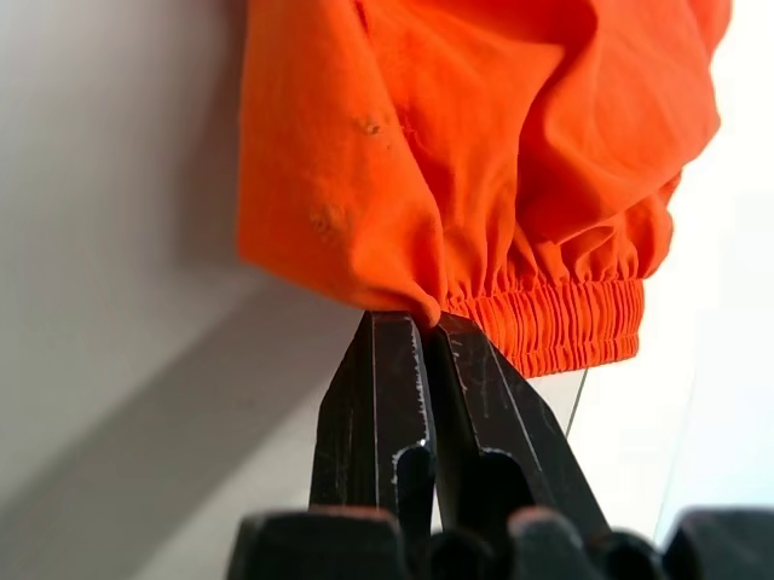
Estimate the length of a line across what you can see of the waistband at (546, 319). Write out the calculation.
Actual size: about 2.2 cm
Opposite edges: (542, 285), (554, 372)
Size in the image = sqrt((554 - 542)^2 + (372 - 285)^2) = 88 px
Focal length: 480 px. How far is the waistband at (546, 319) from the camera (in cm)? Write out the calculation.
Depth = focal length * actual size / size in the image = 480 * 2.2 / 88 = 12.0 cm
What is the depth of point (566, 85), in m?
0.11
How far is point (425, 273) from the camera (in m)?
0.08
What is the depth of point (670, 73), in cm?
14.7
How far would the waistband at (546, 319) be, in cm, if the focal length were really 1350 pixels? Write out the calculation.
Depth = focal length * actual size / size in the image = 1350 * 2.2 / 88 = 33.8 cm
